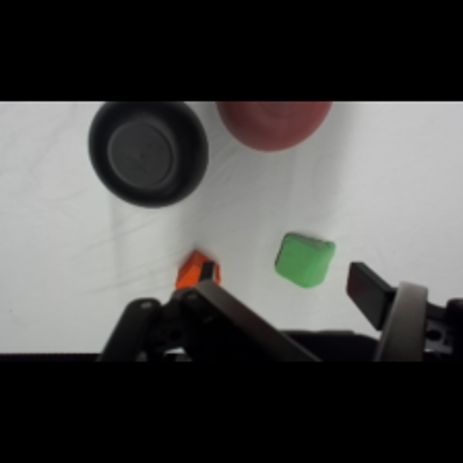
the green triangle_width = 8.7 cm
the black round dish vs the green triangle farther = The green triangle
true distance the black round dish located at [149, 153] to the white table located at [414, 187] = 44.5 cm
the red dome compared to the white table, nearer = The red dome
